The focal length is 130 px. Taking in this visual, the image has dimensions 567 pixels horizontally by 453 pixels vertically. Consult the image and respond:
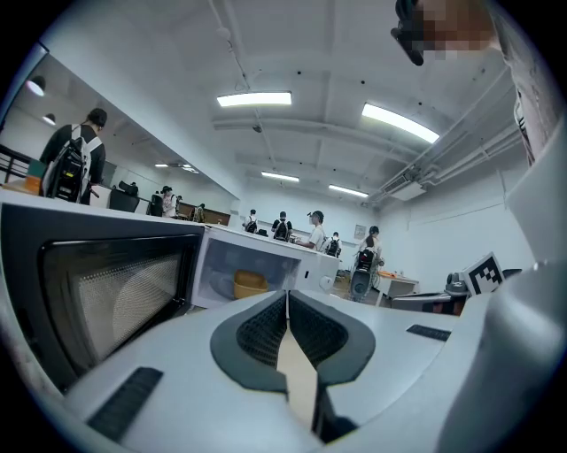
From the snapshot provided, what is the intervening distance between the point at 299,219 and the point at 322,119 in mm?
3358

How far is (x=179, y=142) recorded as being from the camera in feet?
6.881

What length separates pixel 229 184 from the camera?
425.2 cm

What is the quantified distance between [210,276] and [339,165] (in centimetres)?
413.0

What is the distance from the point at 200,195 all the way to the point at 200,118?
305.2cm

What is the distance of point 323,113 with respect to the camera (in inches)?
83.17

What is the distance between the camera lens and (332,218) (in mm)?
4838

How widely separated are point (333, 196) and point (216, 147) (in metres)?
4.302

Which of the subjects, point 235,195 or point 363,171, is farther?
point 235,195

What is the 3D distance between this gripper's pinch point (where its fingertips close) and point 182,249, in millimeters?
253

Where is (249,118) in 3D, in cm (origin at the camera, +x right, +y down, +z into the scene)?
(-76.4, -247.0, 249.9)

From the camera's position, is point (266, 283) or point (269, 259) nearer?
point (266, 283)

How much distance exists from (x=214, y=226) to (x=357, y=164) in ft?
13.151

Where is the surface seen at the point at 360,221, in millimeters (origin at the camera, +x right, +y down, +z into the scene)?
(2962, -183, 4719)

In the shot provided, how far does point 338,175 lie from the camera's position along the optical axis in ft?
12.902

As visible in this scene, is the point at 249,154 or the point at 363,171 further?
the point at 249,154

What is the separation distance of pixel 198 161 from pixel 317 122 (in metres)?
2.881

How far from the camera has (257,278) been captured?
500 millimetres

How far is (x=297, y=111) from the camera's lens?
7.291 feet

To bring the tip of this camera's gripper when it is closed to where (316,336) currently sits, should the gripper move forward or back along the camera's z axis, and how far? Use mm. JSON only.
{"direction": "back", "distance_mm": 33}

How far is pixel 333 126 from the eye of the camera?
2.213 metres

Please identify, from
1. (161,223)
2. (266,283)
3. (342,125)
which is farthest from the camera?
(342,125)

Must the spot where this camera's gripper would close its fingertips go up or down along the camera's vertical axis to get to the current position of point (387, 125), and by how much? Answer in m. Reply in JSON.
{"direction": "up", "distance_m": 2.038}

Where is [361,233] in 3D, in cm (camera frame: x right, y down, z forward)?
(301.7, 25.9, 467.7)

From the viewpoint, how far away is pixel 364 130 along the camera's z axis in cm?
217.2

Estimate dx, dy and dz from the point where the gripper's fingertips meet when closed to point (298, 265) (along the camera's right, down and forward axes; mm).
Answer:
(40, 71, 299)

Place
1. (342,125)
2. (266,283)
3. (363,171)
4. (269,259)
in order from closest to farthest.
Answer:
(266,283)
(269,259)
(342,125)
(363,171)
